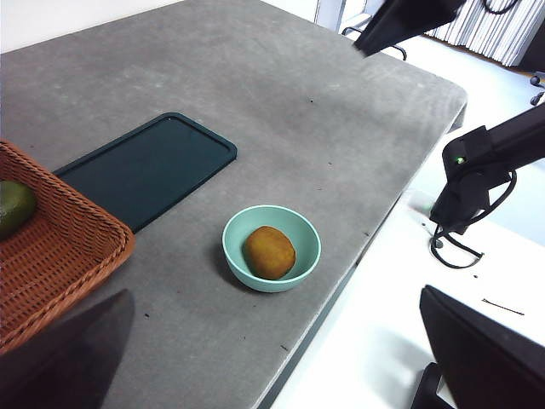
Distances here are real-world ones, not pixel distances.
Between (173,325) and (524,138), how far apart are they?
463mm

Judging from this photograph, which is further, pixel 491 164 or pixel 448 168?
pixel 448 168

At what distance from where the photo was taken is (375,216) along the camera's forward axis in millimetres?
595

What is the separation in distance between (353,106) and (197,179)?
39.7 centimetres

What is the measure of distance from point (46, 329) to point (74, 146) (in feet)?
1.01

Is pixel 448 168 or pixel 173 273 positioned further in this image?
pixel 448 168

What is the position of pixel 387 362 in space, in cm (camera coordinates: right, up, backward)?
(12.1, -17.6, -43.3)

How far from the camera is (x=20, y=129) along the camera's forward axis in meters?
0.61

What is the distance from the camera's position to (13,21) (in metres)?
0.74

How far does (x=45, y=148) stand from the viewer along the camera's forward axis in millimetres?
592

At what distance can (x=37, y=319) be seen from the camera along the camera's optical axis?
354mm

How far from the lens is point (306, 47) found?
976 mm

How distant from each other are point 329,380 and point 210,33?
33.10 inches

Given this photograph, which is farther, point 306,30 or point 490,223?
point 306,30

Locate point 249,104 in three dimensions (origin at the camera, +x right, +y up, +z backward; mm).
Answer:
(-59, 198, -760)

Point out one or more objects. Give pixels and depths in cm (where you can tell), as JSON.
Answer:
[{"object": "orange-brown fruit", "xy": [270, 252], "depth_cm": 46.6}, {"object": "grey desk", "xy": [341, 128], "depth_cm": 75.0}, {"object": "mint-green bowl", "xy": [239, 262]}, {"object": "brown wicker basket", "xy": [51, 247], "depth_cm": 46.4}, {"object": "flat black tray", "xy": [146, 166], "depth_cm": 59.2}]

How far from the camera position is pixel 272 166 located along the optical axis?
2.102 ft

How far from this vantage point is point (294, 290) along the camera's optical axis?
1.594ft
